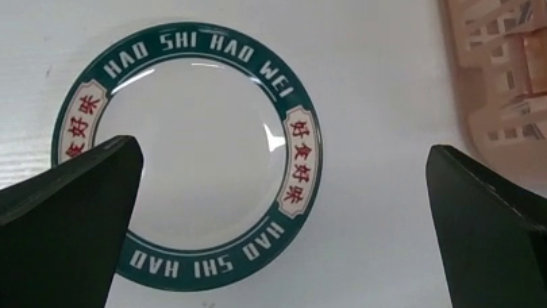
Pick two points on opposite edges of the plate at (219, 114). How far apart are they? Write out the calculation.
Real size ≈ 19.9 cm
Opposite edges: (127, 38), (263, 267)
Size in pixels = √((263 − 127)² + (267 − 38)²) = 266 px
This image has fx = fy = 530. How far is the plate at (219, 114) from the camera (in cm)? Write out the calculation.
Depth = focal length × real size / size in pixels = 530 × 19.9 / 266 = 39.7 cm
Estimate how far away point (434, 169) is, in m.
0.14
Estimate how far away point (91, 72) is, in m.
0.38
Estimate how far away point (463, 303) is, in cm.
11.5
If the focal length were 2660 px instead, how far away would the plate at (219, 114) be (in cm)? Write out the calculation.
Depth = focal length × real size / size in pixels = 2660 × 19.9 / 266 = 199.0 cm
